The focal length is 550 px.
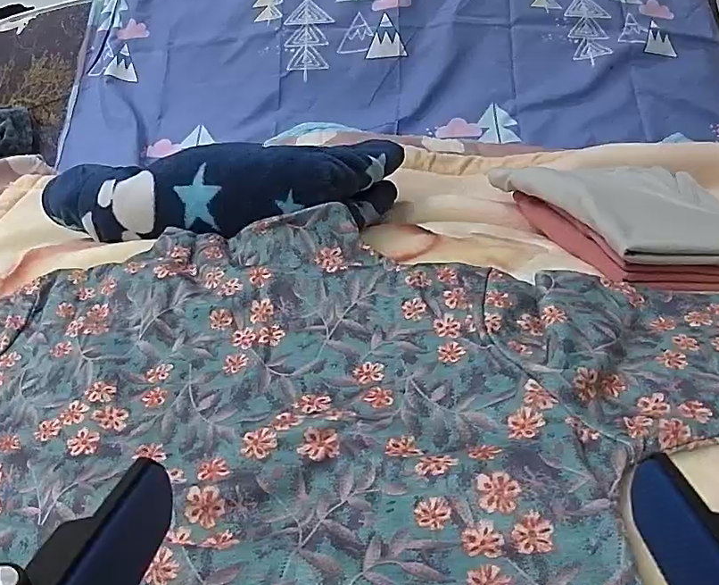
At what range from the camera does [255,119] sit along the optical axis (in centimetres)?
110.6

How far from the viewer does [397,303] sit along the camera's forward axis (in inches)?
14.66

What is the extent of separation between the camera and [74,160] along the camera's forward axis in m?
1.044

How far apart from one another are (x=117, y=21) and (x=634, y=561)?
1406 mm

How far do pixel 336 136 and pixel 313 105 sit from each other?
30.6 cm

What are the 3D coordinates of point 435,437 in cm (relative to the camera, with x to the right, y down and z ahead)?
(3.9, 7.4, 27.2)

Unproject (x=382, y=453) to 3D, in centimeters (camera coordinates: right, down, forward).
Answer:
(1.1, 8.0, 26.5)

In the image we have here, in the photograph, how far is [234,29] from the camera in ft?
3.615

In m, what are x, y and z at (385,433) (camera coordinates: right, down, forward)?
(0.013, 0.073, 0.278)

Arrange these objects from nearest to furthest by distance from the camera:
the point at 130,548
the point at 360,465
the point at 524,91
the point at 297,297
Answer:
the point at 130,548 < the point at 360,465 < the point at 297,297 < the point at 524,91

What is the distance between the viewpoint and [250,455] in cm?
27.4

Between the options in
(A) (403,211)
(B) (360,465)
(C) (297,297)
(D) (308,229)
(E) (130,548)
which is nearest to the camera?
(E) (130,548)

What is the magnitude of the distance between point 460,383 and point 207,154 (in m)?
0.330

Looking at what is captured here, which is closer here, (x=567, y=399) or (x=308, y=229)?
(x=567, y=399)

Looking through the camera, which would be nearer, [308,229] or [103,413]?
[103,413]

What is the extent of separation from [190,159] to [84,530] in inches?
18.10

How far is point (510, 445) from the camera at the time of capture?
25.4cm

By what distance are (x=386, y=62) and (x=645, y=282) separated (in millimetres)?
867

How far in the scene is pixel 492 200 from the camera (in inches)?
24.47

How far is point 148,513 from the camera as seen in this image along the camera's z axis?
0.098 metres

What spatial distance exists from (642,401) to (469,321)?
4.89 inches

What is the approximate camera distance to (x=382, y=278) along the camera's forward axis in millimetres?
387

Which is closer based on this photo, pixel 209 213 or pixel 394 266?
pixel 394 266
